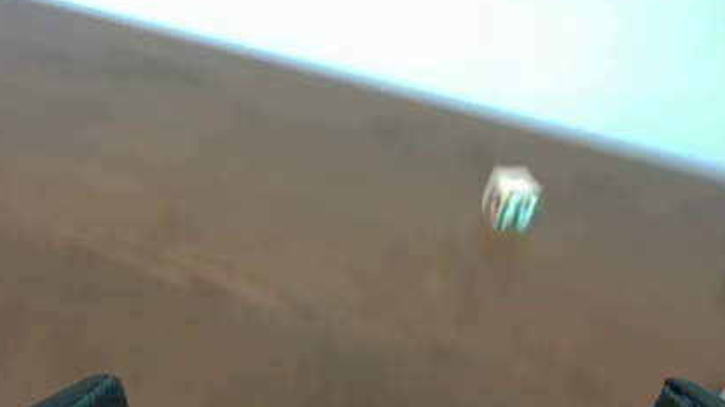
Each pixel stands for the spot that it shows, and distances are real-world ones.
### Say how far point 531,227 is from point 699,341.
Roughly 13.7 cm

### Quick one: depth of point 65,367?
Roughly 26.5 cm

### closer one? point 397,119 / point 9,116
Point 9,116

### Estimate how far from the lens point 32,257 is.
Roughly 31.8 cm

### So how far away from us is point 531,227 in this picture?
Roughly 43.5 cm

### Which is closer to the camera if you compare point 690,121 and point 699,341?
Point 699,341

### how far away is point 9,116 from point 65,367
Roughly 25.0 cm

